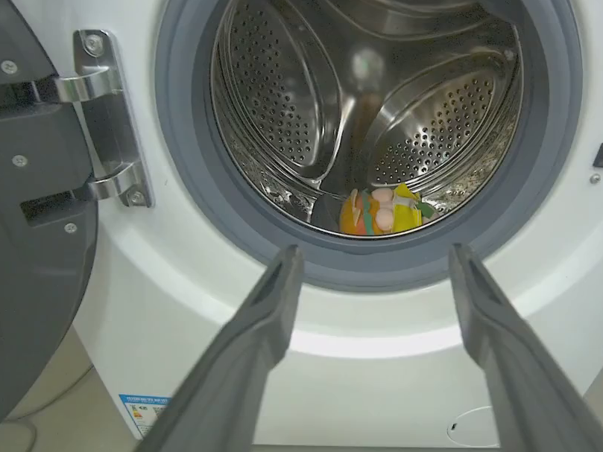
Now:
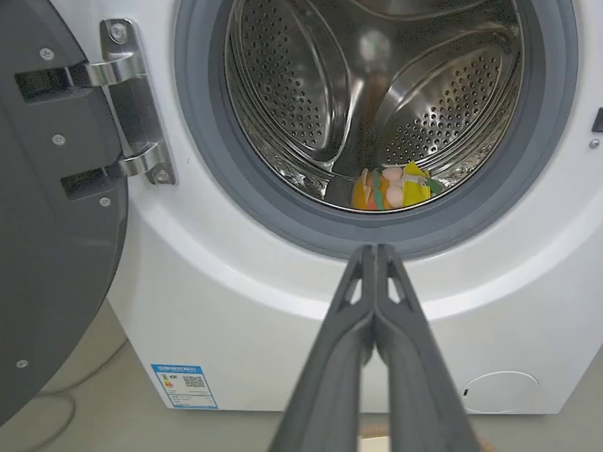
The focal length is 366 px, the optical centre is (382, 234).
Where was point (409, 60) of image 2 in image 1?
[402, 80]
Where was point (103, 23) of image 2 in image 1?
[77, 34]
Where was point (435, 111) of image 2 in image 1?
[427, 132]
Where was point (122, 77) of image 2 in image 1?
[96, 92]
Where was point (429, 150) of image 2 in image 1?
[420, 170]
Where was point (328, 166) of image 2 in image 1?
[316, 183]
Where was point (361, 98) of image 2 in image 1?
[352, 116]
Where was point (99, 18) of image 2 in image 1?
[73, 29]
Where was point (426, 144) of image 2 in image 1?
[417, 165]
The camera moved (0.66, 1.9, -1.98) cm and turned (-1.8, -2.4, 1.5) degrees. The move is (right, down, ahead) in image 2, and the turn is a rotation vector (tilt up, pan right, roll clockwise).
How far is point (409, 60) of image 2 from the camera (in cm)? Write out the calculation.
Same point in image 1: (402, 80)
Lens distortion: small
With the camera's turn undone = (402, 80) rotated by (1.8, 2.4, -1.5) degrees = (414, 65)
Shift in x = 414 - 409 = 5 px, too small to triangulate
Depth by eye: about 64.3 cm
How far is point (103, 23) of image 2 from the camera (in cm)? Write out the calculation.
Same point in image 1: (77, 34)
Lens distortion: too large to triangulate
Depth by eye: about 27.6 cm
